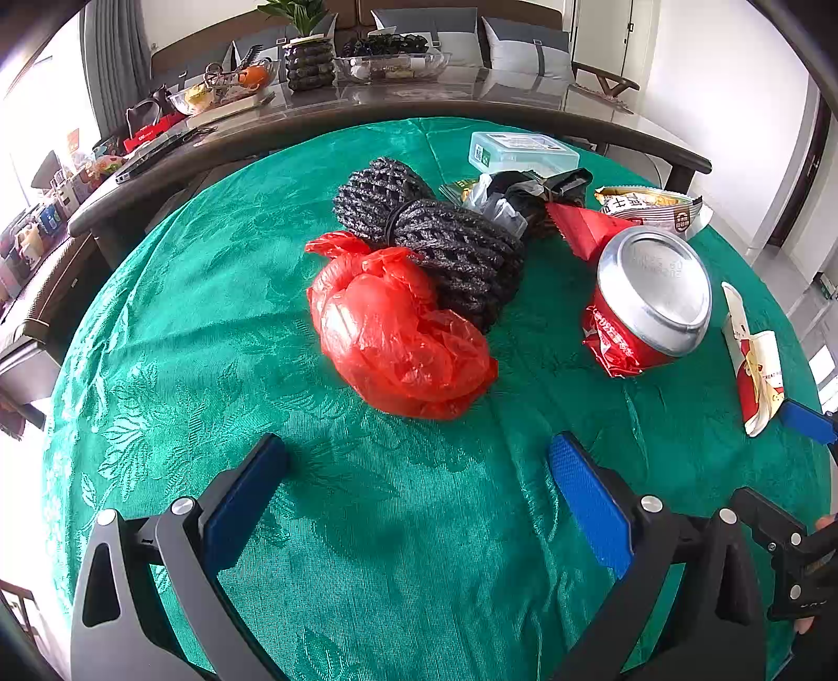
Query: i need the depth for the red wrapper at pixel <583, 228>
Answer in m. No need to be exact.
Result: 0.14 m.
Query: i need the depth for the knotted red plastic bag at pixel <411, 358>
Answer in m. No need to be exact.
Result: 0.10 m.
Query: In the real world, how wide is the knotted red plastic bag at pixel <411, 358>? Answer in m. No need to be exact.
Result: 0.05 m.
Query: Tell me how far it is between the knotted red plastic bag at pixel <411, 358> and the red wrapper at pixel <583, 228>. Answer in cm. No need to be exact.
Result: 11 cm.
